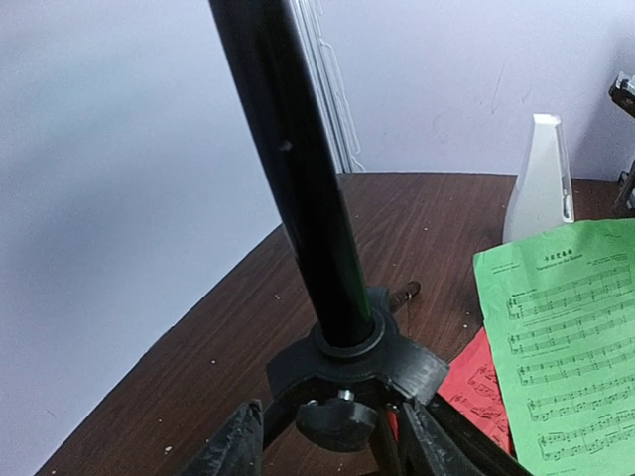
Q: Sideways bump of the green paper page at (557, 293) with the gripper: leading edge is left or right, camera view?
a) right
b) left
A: a
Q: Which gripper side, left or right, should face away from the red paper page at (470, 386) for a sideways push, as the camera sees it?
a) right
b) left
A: b
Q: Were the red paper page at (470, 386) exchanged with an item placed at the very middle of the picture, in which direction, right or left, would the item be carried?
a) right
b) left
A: a
